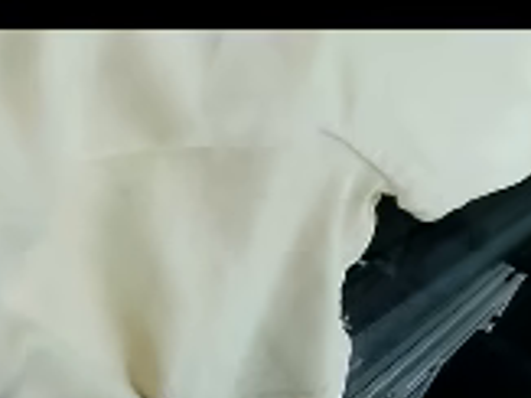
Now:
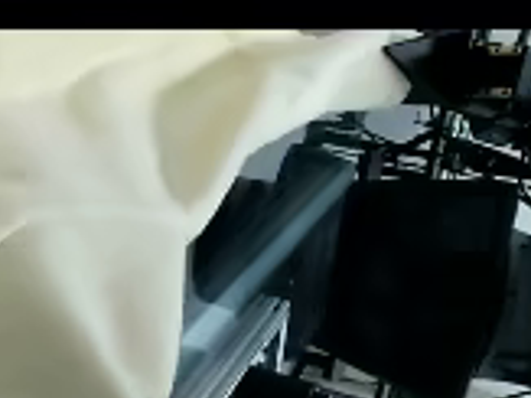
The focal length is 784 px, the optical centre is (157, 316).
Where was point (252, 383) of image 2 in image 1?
[478, 352]
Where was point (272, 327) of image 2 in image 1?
[501, 298]
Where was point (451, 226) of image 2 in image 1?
out of view
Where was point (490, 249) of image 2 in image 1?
out of view
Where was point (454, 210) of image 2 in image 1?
out of view
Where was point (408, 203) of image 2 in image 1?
out of view
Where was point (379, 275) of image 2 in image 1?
out of view
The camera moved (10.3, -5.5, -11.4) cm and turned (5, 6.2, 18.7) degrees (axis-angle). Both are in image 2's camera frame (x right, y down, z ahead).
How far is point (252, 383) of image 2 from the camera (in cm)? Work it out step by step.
In image 1: (478, 352)
Lens distortion: small
Without the rotation = (478, 352) rotated by (-5, -6.2, -18.7) degrees = (390, 329)
Disparity in x = 390 − 252 = 138 px
Pixels from centre = 390 − 157 = 233 px
Depth = (focal length × move right − pixels from centre × move ahead) / disparity = (784 × 10.3 − 233 × (-11.4)) / 138 = (8075.2 − (-2656.2)) / 138 = 10731.4 / 138 = 77.8 cm
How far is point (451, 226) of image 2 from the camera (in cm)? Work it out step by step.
In image 1: out of view, so can't triangulate
Depth ≈ 158.9 cm
